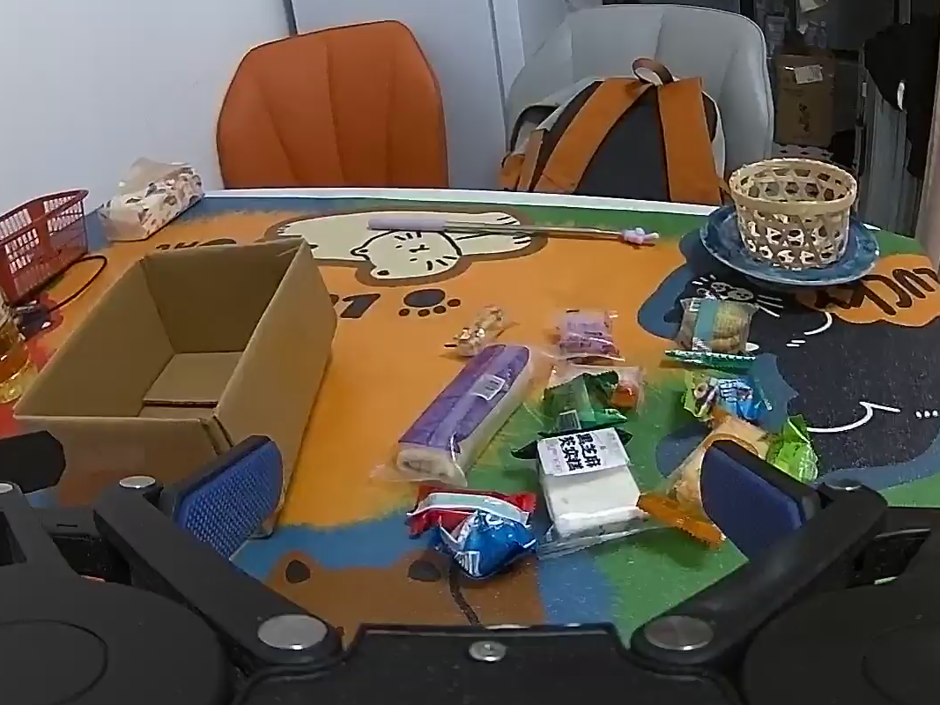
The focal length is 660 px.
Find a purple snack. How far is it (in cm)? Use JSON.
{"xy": [470, 409], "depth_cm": 39.5}
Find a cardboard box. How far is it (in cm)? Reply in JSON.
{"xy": [803, 75], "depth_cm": 257.4}
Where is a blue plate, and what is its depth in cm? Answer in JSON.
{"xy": [721, 233], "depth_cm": 54.7}
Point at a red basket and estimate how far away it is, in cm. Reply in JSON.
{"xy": [35, 241], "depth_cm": 68.8}
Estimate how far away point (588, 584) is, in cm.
30.6
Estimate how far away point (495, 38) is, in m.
1.25
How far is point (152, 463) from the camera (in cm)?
31.5
